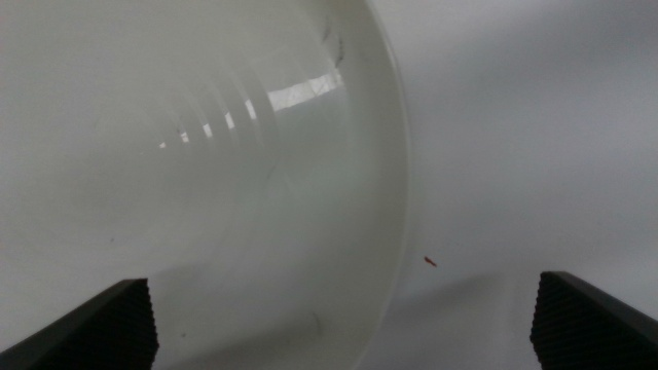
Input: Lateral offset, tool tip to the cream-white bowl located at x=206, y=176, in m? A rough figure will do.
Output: Left 0.04 m.
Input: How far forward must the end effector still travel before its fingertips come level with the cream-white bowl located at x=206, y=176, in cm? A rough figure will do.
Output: Approximately 3 cm.
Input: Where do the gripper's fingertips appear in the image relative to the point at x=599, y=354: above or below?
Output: Above.
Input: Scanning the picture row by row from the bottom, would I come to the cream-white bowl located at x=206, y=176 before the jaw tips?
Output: No.
